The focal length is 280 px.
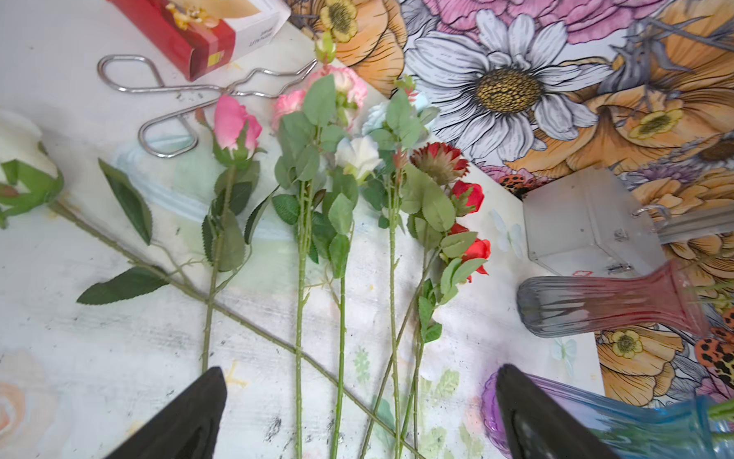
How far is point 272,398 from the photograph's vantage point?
0.850 feet

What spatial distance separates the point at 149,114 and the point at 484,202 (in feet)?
1.782

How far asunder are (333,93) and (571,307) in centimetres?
48.5

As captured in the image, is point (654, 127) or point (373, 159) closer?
point (373, 159)

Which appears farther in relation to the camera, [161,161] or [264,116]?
[264,116]

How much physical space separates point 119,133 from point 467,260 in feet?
1.361

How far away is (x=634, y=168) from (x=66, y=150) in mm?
848

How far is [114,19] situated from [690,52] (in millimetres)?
693

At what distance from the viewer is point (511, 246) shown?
576mm

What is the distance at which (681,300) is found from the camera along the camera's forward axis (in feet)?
1.161

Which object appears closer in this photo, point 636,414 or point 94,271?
point 94,271

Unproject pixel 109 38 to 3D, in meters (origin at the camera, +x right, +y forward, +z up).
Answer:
(-0.250, 0.265, 0.174)

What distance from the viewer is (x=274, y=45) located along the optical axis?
1.220 feet

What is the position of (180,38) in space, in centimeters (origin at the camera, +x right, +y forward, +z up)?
(-17.4, 25.5, 16.8)

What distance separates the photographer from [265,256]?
0.962 feet

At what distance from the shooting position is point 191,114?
290mm

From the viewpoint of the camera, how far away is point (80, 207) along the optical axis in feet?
0.721

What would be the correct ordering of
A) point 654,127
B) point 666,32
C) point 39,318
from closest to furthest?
point 39,318 → point 666,32 → point 654,127

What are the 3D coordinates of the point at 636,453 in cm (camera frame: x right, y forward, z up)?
(26.6, 27.7, -20.7)

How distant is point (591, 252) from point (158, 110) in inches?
27.52

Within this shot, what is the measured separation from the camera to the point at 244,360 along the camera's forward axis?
0.256 metres

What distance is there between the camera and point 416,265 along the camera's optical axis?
408mm

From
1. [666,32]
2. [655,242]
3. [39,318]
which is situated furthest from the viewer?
[655,242]
